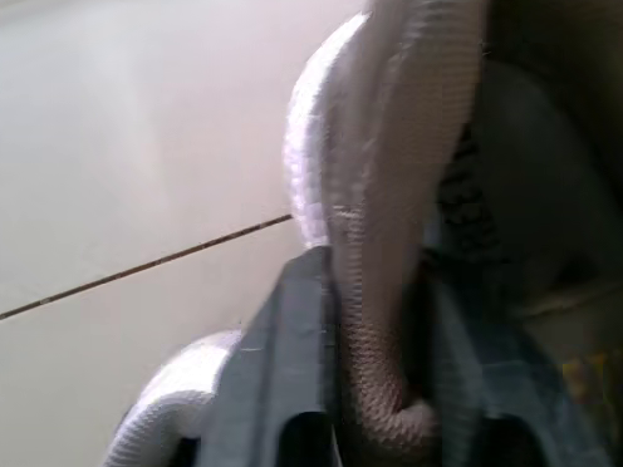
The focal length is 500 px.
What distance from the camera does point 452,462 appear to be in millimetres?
62

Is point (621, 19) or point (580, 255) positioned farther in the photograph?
point (580, 255)

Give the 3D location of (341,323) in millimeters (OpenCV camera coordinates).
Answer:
(4, 13, 70)

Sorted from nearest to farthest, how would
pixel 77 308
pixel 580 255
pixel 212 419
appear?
pixel 212 419, pixel 580 255, pixel 77 308

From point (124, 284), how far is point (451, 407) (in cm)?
12.8

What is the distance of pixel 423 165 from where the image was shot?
6.5 cm

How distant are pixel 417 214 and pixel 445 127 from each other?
0.012 m

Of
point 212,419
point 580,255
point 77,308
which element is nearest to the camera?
point 212,419

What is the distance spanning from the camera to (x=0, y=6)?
184mm

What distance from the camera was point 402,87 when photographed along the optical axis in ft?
0.199

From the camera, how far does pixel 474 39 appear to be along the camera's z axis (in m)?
0.060

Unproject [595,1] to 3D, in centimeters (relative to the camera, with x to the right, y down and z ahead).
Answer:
(3.6, -3.0, 6.1)

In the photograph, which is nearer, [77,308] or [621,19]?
[621,19]

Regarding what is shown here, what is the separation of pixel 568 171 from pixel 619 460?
0.047 meters

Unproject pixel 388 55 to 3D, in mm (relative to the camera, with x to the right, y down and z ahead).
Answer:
(10, -23, 62)

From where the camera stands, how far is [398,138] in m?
0.063

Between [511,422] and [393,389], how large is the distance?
0.057 feet

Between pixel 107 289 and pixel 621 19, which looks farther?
pixel 107 289

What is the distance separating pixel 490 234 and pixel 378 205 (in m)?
0.035

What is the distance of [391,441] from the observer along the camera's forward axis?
0.067 m

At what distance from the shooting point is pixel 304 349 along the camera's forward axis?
0.063 metres

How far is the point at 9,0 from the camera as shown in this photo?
184 millimetres
